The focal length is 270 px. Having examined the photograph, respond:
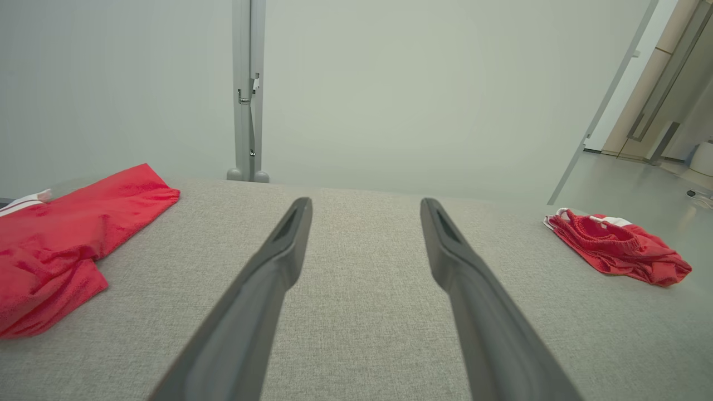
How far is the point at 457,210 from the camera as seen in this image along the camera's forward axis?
46.8cm

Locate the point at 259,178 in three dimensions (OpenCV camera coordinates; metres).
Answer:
(-0.264, -0.038, 0.747)

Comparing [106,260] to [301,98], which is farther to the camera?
[301,98]

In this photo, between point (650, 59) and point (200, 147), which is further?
point (650, 59)

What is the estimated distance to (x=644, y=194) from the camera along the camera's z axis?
2327 mm

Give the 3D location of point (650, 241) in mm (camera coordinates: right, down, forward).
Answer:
(422, 71, 371)

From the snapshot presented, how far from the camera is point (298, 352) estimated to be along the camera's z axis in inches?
8.11

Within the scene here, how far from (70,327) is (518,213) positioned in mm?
610

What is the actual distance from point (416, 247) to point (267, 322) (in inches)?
11.61

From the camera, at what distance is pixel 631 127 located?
2.93 meters

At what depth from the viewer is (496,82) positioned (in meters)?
0.69

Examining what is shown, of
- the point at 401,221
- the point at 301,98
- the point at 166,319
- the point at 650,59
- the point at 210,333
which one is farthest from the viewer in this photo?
the point at 650,59

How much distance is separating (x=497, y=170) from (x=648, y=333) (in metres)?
0.58

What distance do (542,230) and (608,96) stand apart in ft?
1.90

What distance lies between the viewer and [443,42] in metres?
0.63

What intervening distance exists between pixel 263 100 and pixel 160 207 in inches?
15.98

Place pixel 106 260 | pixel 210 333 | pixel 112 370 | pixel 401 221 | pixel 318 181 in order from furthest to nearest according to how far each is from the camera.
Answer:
pixel 318 181, pixel 401 221, pixel 106 260, pixel 112 370, pixel 210 333

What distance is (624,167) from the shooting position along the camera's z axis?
291.2cm

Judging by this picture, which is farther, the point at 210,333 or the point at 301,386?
the point at 301,386

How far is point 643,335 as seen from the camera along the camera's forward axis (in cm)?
28.3

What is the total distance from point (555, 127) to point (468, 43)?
37.0 cm

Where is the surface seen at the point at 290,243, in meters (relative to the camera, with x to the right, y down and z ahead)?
(-0.019, 0.015, 0.079)

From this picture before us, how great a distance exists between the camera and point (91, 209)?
0.921ft
